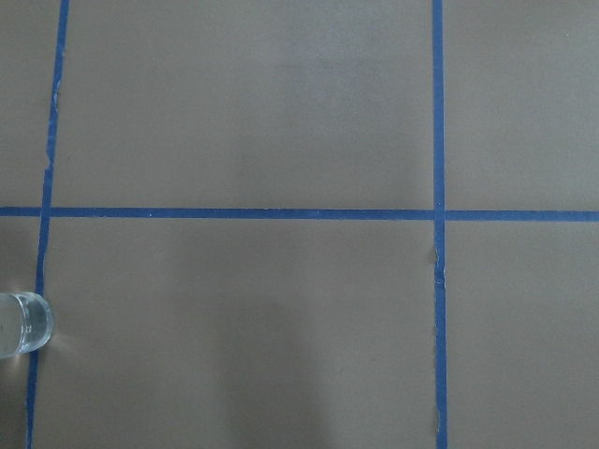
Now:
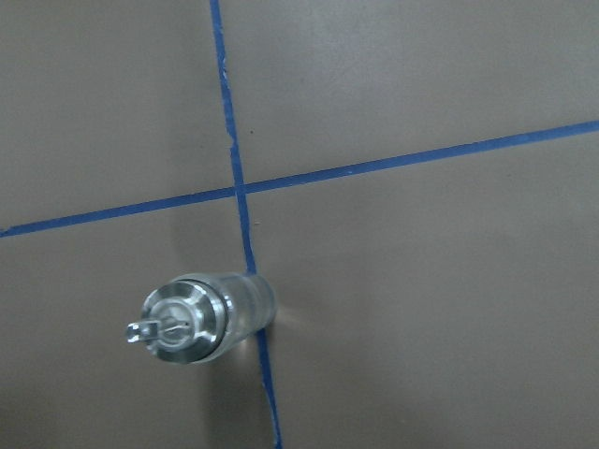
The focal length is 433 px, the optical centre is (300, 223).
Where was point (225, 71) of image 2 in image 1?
[56, 94]
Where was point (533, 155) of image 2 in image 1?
[320, 232]
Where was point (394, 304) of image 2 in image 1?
[161, 350]
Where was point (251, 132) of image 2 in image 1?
[68, 158]
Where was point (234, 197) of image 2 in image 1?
[38, 218]
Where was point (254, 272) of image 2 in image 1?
[40, 294]
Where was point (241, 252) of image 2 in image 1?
[33, 272]
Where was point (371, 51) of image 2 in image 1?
[195, 102]
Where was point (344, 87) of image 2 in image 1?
[163, 132]
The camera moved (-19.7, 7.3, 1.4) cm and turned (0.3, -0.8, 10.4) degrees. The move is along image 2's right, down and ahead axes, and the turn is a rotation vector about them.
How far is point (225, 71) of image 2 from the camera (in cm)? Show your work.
Match in image 1: (56, 94)
Lens distortion: small
Corrected for the turn = (56, 94) rotated by (-0.3, 0.8, -10.4) degrees = (45, 143)
Disparity in x = 45 - 225 = -180 px
Pixels from centre = 45 - 300 = -255 px
Depth = (focal length · move right - pixels from centre · move ahead) / disparity = (433 · (-19.7) - (-255) · 1.4) / (-180) = (-8530.1 - (-357)) / (-180) = -8173.1 / (-180) = 45.4 cm
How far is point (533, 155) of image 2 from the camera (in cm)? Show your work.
Match in image 1: (320, 232)
Lens distortion: small
Corrected for the turn = (320, 232) rotated by (-0.3, 0.8, -10.4) degrees = (328, 230)
Disparity in x = 328 - 533 = -205 px
Pixels from centre = 328 - 300 = 28 px
Depth = (focal length · move right - pixels from centre · move ahead) / disparity = (433 · (-19.7) - 28 · 1.4) / (-205) = (-8530.1 - 39.2) / (-205) = -8569.3 / (-205) = 41.8 cm
